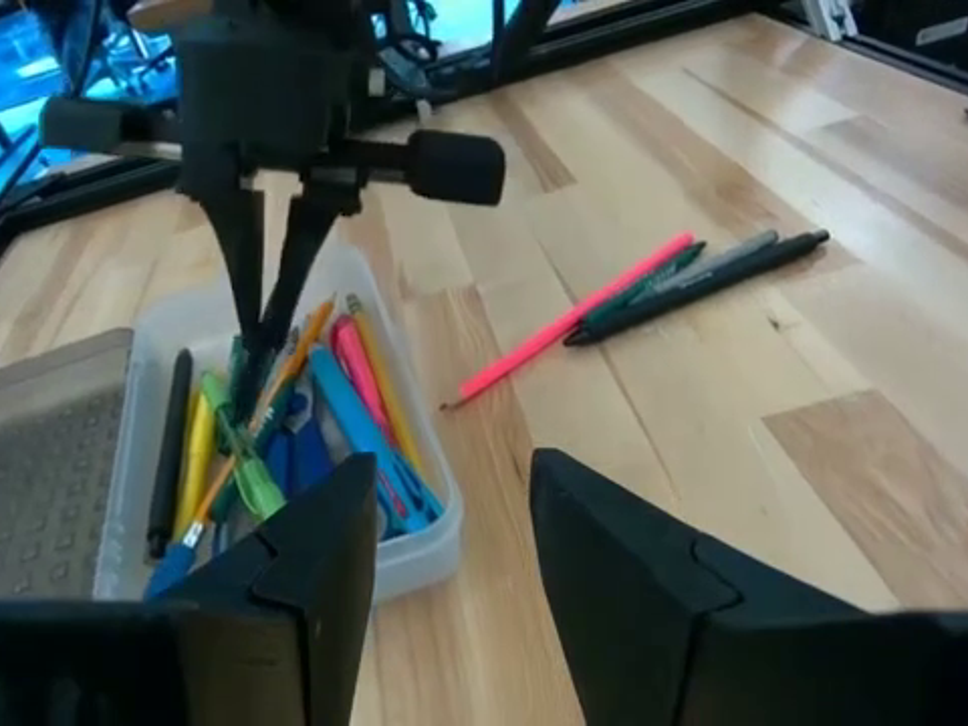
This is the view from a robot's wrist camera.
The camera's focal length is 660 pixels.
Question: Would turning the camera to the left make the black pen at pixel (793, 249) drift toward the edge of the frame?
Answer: yes

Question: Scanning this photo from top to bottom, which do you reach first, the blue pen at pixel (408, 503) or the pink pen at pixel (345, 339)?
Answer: the pink pen

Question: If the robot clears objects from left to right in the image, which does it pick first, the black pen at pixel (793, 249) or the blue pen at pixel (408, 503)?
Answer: the blue pen

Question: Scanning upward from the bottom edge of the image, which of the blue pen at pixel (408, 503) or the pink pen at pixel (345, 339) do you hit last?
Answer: the pink pen

